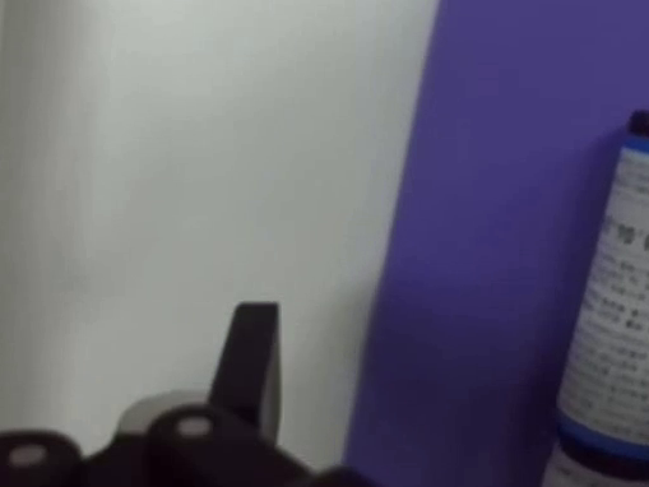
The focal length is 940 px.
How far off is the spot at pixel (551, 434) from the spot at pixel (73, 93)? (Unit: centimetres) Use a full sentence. The spot at pixel (73, 93) and the spot at pixel (551, 434) sit about 11.9 centimetres from each other.
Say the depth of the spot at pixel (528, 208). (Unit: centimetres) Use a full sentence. The z-distance from the camera to the spot at pixel (528, 208) is 18.0 centimetres.
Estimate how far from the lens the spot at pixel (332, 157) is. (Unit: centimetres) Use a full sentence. The distance from the camera to the spot at pixel (332, 157) is 18.5 centimetres.
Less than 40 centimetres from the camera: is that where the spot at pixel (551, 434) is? yes
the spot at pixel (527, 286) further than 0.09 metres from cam yes
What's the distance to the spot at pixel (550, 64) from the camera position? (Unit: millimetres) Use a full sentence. The distance from the camera to the spot at pixel (550, 64) is 174 millimetres.
